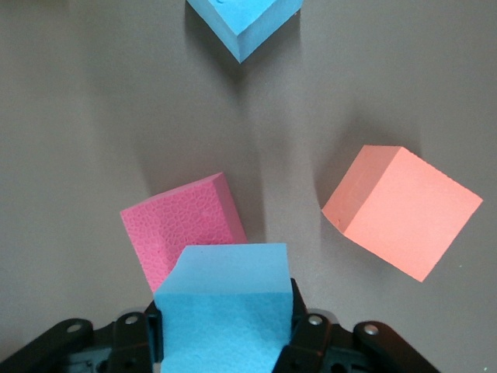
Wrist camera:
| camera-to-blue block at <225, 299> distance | 0.119 metres |
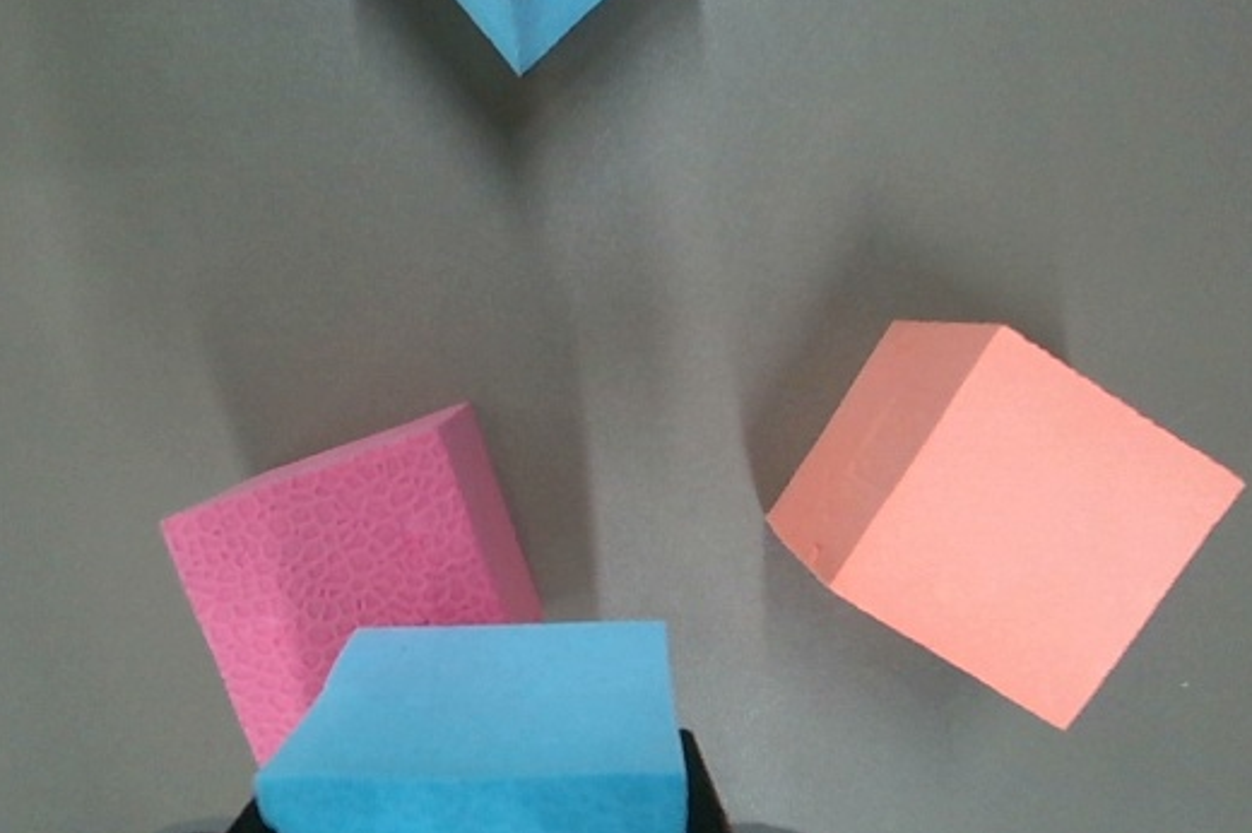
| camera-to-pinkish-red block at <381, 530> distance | 0.186 metres |
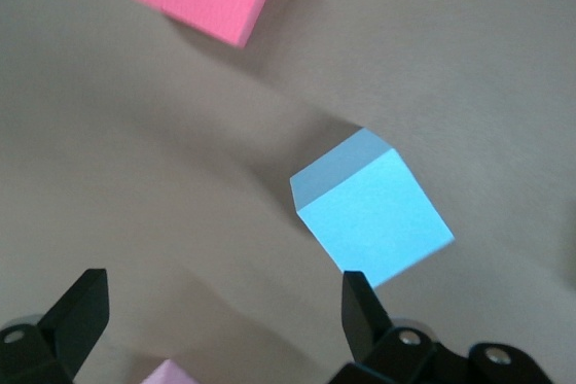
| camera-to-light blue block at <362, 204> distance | 0.201 metres |
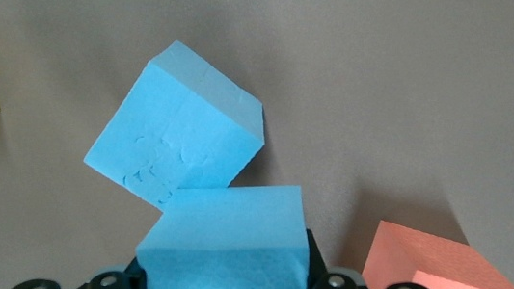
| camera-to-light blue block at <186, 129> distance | 0.167 metres |
